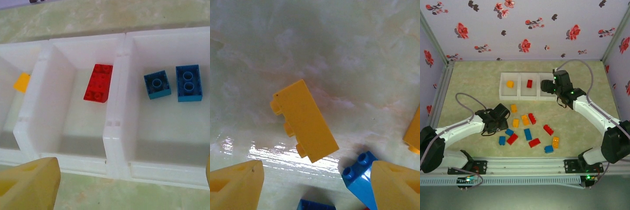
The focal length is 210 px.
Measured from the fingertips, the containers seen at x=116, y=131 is 13.0 cm away.
